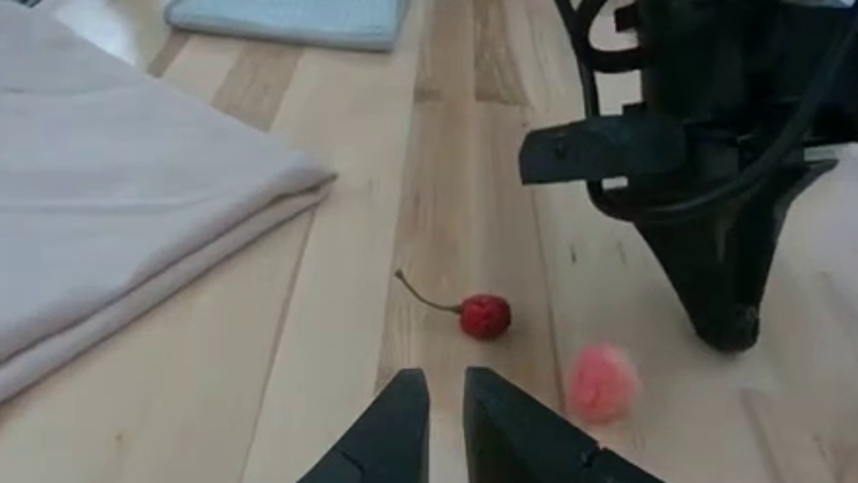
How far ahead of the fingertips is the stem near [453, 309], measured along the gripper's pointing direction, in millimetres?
Something like 173 millimetres.
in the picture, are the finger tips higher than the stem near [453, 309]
No.
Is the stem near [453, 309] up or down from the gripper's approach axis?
Shift down.
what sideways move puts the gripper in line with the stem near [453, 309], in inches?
Should be 0.8 inches right.
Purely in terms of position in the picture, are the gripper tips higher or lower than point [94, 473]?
In the picture, the gripper tips appear higher than point [94, 473].
